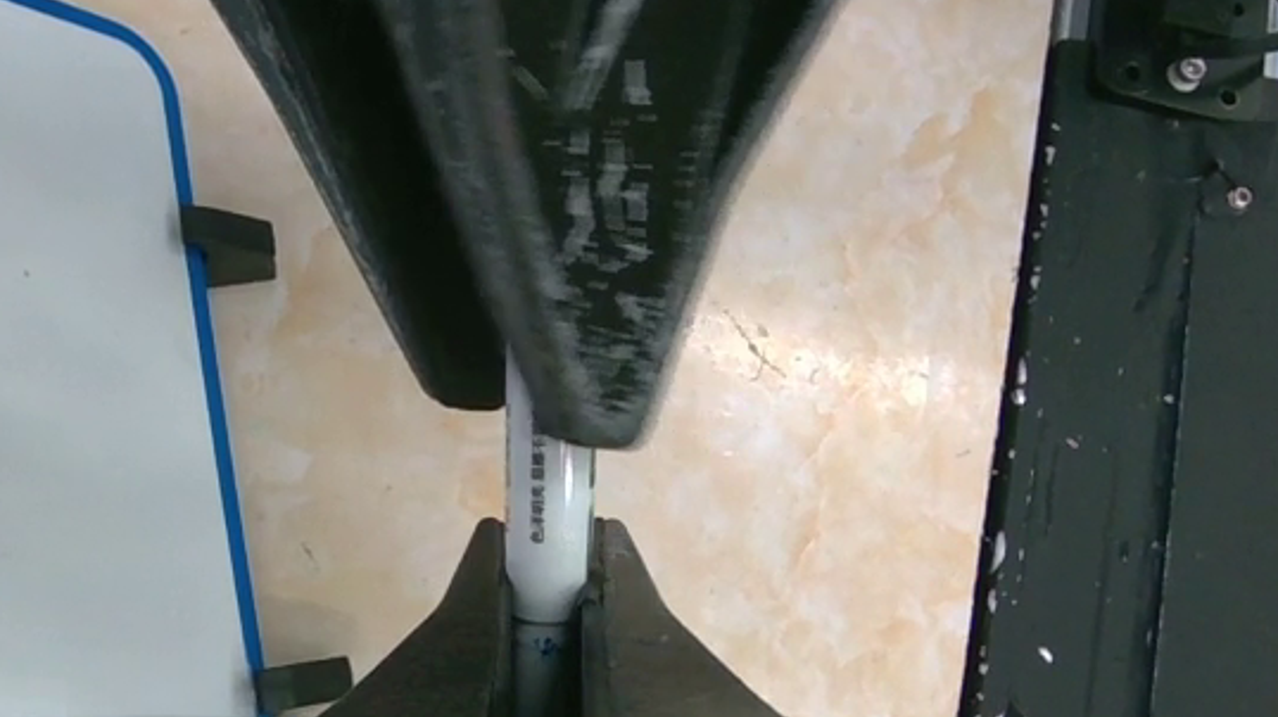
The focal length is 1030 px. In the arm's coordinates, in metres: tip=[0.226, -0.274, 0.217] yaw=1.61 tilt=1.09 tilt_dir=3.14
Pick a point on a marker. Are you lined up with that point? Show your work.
Marker: at (549, 468)
Where the gripper would land, going straight down: (512, 600)
Error right in the image ≈ -0.004 m
Error up in the image ≈ 0.004 m
Image right, in the arm's axes = (cos(yaw), sin(yaw)) = (cos(1.61), sin(1.61)) = (-0.039, 0.999)
Image up, in the arm's axes = (-sin(yaw), cos(yaw)) = (-0.999, -0.039)
Move = error right × image right + error up × image up = -0.004 × (-0.039, 0.999) + 0.004 × (-0.999, -0.039) = (-0.004, -0.004) m
Target = tip + move = (0.226, -0.274) + (-0.004, -0.004) = (0.222, -0.278) m
Length of the move = √((-0.004)² + (-0.004)²) = 0.006 m
Lined up (within 0.02 m)? 0.006 < 0.02, so yes
